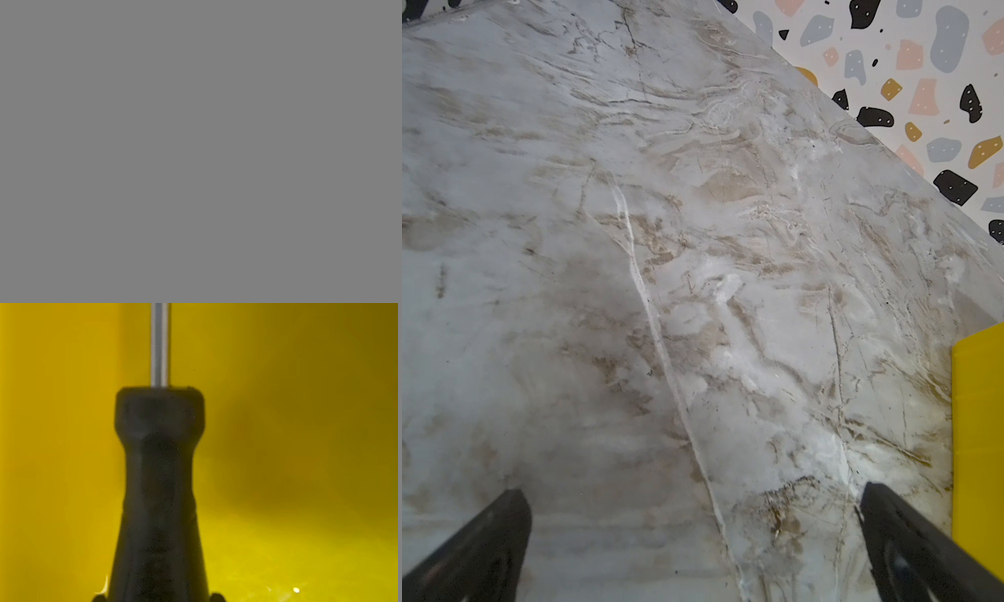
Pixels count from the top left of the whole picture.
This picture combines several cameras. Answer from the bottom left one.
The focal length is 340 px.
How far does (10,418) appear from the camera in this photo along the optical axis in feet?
0.298

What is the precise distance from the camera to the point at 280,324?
0.131 m

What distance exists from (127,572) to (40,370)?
6.2cm

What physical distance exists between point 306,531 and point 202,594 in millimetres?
71

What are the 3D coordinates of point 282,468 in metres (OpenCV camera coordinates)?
(0.031, 0.005, 0.139)

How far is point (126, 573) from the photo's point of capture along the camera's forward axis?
7.7cm

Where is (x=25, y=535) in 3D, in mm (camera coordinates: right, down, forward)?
(-54, 24, 103)

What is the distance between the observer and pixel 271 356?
13.4 cm

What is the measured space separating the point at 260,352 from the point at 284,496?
2.11 inches

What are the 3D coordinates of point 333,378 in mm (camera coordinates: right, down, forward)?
(48, -26, 130)

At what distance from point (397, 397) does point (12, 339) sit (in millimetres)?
126

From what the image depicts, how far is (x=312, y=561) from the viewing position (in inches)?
5.56

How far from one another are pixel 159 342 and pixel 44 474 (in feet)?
0.188

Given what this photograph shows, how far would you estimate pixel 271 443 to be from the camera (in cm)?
13.9

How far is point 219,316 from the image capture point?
136mm

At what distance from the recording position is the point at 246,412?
0.456 feet

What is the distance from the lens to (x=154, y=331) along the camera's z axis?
0.080 m

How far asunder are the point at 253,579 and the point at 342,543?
3.7cm
